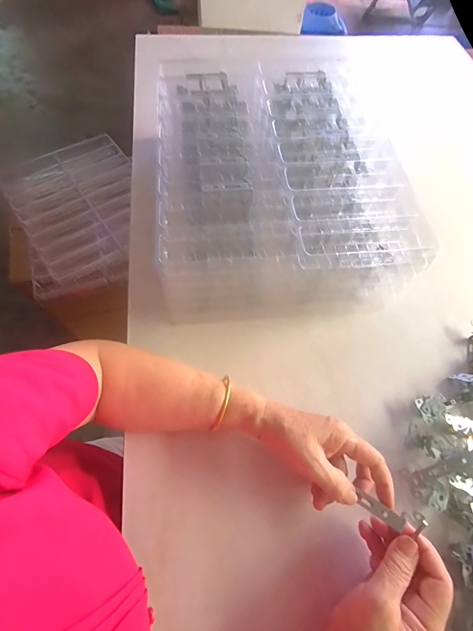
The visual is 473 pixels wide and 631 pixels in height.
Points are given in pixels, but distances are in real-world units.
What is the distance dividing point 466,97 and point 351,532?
1208 millimetres

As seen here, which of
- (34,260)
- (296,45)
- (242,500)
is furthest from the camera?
(296,45)

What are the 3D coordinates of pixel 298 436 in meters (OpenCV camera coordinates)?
(0.063, 0.123, 0.309)

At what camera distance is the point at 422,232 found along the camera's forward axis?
1.295 ft

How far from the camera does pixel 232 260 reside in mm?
374

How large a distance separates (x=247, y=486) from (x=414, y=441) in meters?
0.227

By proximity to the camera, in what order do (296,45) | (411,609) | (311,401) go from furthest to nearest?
(296,45) → (311,401) → (411,609)

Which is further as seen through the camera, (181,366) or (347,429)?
(181,366)

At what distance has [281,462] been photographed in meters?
0.371

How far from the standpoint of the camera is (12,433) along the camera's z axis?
219 millimetres

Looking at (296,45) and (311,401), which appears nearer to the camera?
(311,401)

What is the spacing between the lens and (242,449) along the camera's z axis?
38.1cm

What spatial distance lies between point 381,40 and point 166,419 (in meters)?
1.179

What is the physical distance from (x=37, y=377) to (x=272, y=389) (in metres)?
0.280

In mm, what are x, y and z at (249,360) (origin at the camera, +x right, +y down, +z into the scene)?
(18, 64, 433)

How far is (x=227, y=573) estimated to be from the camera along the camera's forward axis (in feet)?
1.074

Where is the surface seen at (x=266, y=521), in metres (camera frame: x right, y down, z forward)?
(0.034, 0.235, 0.346)

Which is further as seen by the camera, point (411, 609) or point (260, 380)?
point (260, 380)

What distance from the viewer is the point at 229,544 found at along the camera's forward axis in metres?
0.337

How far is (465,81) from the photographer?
91.2 cm

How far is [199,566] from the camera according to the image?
32.6cm

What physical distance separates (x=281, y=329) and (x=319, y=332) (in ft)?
0.198

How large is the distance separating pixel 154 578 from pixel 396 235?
19.56 inches
